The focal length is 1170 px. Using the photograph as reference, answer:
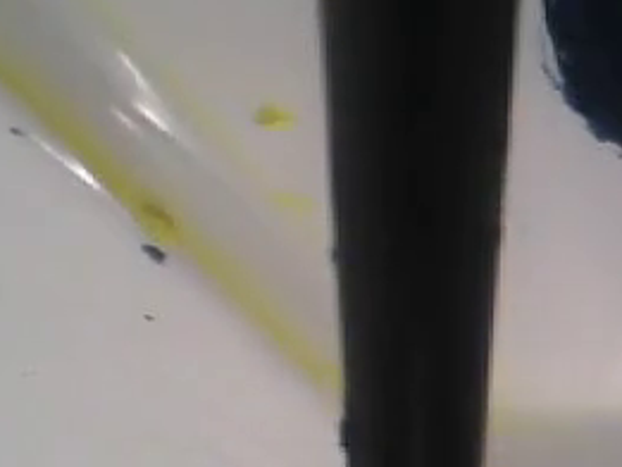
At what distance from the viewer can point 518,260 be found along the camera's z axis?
0.167 meters

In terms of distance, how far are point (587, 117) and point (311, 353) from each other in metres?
0.073

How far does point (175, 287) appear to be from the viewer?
0.667ft

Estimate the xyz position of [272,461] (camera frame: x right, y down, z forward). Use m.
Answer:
(-0.008, 0.049, 0.250)

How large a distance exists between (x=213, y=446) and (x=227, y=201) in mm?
95

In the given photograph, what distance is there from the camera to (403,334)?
3.58 inches

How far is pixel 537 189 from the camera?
15.4 centimetres

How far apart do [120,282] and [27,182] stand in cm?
2.7

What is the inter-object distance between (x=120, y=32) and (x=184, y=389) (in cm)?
10.0

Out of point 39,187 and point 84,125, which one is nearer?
point 84,125

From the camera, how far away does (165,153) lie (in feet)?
0.547

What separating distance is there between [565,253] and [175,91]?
58mm

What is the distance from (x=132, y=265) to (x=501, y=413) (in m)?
0.069

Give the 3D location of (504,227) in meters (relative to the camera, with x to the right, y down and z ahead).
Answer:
(0.027, -0.001, 0.160)

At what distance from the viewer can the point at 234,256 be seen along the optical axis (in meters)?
0.181

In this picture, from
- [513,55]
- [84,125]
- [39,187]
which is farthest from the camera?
[39,187]

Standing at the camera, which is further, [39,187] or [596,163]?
[39,187]

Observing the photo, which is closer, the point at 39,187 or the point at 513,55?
the point at 513,55

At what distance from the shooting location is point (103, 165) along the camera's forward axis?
16.7cm

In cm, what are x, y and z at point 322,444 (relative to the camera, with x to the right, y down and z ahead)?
(0.2, 4.3, 23.6)

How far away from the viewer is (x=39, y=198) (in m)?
0.193

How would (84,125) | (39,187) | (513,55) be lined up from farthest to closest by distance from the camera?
(39,187)
(84,125)
(513,55)

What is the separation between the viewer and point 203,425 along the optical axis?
24.5cm
